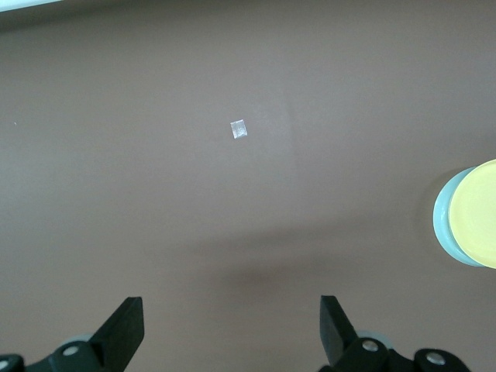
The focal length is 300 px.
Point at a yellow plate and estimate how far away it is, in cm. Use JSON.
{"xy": [473, 207], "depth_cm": 49.5}
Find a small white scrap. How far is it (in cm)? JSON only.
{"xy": [238, 127], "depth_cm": 53.9}
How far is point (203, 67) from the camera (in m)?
0.536
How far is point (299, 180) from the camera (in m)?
0.537
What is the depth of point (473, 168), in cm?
51.3
